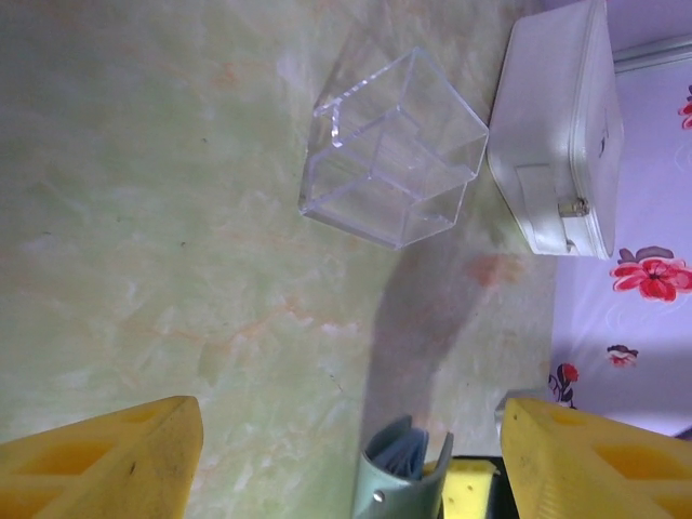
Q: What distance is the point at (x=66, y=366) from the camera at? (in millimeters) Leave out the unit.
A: 150
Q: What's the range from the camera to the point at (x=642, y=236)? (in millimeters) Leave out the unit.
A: 688
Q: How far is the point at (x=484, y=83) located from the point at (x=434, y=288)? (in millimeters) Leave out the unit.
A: 233
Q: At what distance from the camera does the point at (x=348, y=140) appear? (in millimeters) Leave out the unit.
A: 269
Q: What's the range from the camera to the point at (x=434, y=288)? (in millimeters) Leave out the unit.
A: 368
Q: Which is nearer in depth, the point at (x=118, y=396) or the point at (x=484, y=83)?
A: point at (x=118, y=396)
